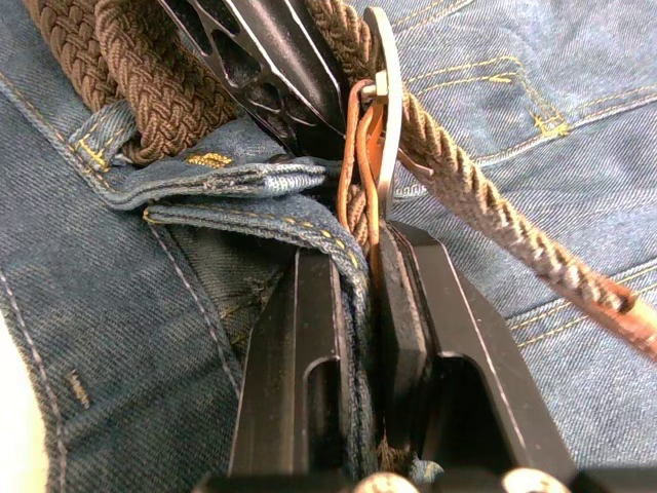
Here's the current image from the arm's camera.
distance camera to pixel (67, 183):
10.7 centimeters.
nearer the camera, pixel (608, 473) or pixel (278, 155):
Pixel (608, 473).
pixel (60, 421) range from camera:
8.4 centimeters.
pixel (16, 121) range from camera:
11.2 centimeters.
